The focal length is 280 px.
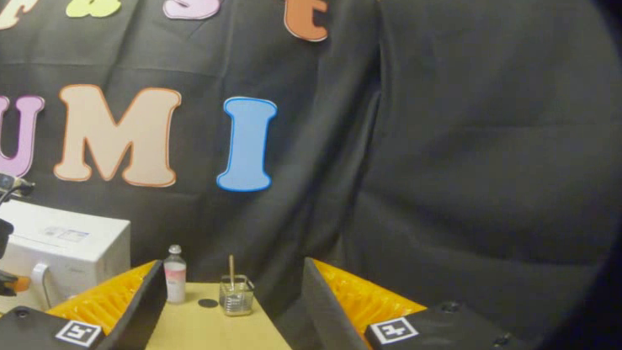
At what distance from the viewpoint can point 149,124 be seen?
63.0 cm

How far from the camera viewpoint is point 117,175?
1.964 ft

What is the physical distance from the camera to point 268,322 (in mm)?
615

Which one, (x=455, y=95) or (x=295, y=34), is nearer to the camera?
(x=455, y=95)

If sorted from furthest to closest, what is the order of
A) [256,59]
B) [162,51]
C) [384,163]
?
[384,163] > [256,59] > [162,51]

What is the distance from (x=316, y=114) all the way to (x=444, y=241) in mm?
586

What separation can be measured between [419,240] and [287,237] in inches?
16.50

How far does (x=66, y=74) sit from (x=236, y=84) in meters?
0.547

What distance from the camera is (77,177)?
539 mm

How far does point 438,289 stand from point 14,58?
4.971 feet

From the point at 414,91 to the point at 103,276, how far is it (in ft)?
3.202

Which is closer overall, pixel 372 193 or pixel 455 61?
pixel 455 61

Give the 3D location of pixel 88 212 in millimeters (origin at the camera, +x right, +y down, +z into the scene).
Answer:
(-607, 141, 561)

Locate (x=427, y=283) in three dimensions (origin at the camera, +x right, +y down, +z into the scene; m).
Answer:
(0.345, 0.337, 0.648)

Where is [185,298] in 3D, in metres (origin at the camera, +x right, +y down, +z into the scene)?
(-0.329, 0.419, 0.645)

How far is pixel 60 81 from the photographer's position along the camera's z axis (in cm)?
48.4

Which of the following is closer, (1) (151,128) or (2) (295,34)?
(1) (151,128)

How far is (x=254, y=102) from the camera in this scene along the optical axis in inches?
30.07

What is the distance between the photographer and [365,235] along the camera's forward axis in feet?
2.873

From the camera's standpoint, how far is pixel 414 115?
798mm

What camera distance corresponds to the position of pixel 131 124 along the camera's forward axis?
607 mm

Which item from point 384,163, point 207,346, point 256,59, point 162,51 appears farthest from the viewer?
point 384,163

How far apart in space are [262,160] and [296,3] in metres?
0.663
